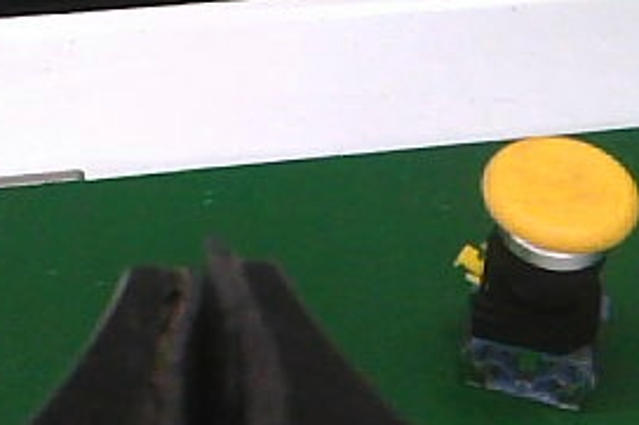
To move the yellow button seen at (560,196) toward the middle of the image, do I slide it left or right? Left.
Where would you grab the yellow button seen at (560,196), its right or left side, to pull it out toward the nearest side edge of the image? Right.
